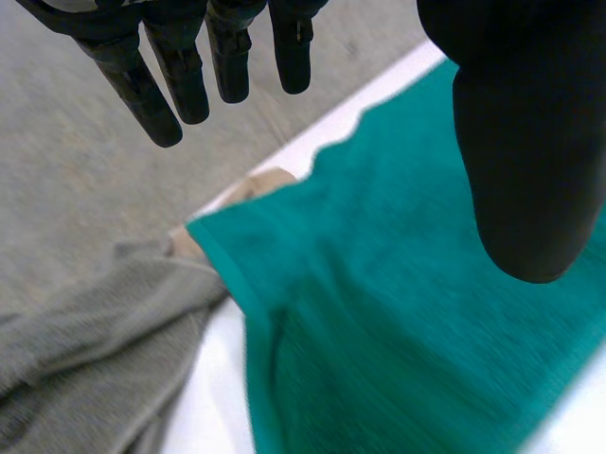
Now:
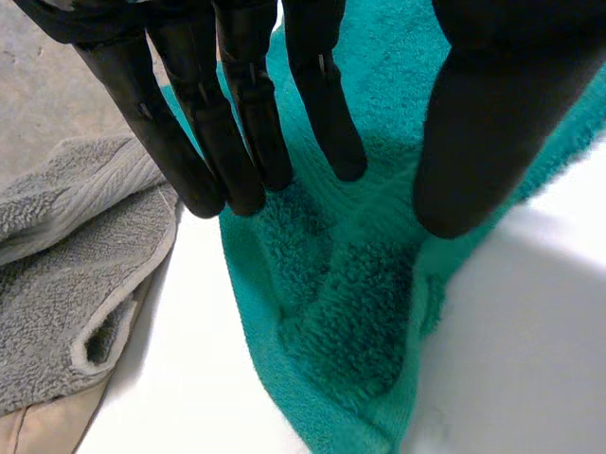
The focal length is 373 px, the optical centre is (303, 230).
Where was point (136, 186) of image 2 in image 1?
[175, 312]
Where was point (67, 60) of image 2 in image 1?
[130, 164]
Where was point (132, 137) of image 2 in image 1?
[178, 263]
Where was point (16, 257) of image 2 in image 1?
[74, 364]
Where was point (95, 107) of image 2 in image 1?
[143, 202]
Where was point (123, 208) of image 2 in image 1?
[161, 328]
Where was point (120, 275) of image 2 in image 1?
[150, 391]
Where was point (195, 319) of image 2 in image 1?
[204, 441]
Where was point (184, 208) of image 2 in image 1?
[208, 332]
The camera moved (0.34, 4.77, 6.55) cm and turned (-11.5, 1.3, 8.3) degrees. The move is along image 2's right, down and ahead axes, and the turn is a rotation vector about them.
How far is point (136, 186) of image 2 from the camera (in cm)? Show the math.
Same point in image 1: (175, 312)
Lens distortion: small
Without the rotation = (175, 312) rotated by (11.5, -1.3, -8.3) degrees = (177, 254)
Disparity in y = 254 - 186 = 68 px
Pixels from centre = 254 - 230 = 24 px
Depth = (focal length * move down - pixels from centre * move ahead) / disparity = (373 * 4.77 - 24 * 6.55) / 68 = (1779.21 - 157.2) / 68 = 1622.01 / 68 = 23.9 cm
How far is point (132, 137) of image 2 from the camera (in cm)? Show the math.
Same point in image 1: (178, 263)
Lens distortion: small
Without the rotation = (178, 263) rotated by (11.5, -1.3, -8.3) degrees = (170, 207)
Disparity in y = 207 - 137 = 70 px
Pixels from centre = 207 - 230 = -23 px
Depth = (focal length * move down - pixels from centre * move ahead) / disparity = (373 * 4.77 - (-23) * 6.55) / 70 = (1779.21 - (-150.65)) / 70 = 1929.86 / 70 = 27.6 cm
